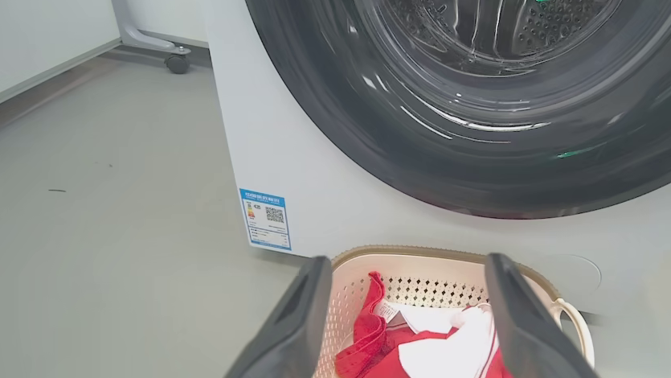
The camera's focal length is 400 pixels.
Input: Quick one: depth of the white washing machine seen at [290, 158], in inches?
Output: 18.2 inches
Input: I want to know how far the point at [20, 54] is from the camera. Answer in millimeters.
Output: 865 millimeters
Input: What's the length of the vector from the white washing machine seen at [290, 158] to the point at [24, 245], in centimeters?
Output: 40.7 centimeters
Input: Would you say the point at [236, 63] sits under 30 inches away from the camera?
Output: Yes
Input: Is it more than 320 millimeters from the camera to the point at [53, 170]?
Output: Yes
